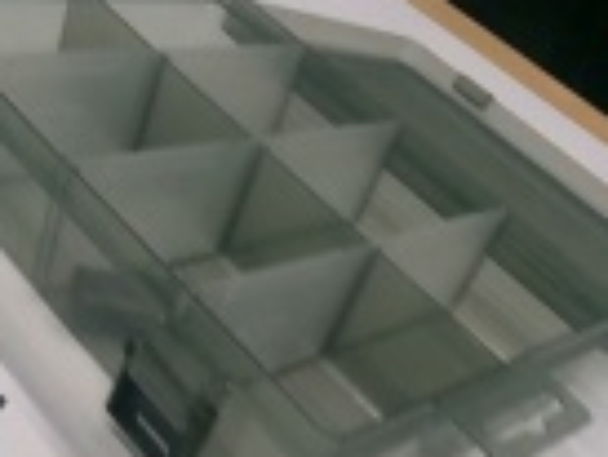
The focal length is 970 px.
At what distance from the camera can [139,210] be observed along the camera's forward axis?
0.855 ft

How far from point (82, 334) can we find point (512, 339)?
5.60 inches

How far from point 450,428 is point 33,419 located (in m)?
0.096

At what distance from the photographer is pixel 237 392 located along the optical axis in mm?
200

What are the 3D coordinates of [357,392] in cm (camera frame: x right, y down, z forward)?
(1.5, 4.6, 26.7)

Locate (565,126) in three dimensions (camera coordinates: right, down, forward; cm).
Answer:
(13.5, -5.1, 50.3)

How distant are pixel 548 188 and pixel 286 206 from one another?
19.0cm

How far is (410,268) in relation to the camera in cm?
27.8

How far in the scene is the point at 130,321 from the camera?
22.5cm

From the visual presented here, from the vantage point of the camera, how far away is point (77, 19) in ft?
1.070

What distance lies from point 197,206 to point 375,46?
0.212 metres

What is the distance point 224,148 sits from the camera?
0.875ft

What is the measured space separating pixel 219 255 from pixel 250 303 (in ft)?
0.227

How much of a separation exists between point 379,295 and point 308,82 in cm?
11.8

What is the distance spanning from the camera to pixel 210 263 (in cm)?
29.2

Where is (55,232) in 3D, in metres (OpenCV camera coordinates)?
(-0.061, 0.002, 0.242)

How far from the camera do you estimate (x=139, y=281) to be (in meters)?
0.219

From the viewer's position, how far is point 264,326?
9.43 inches
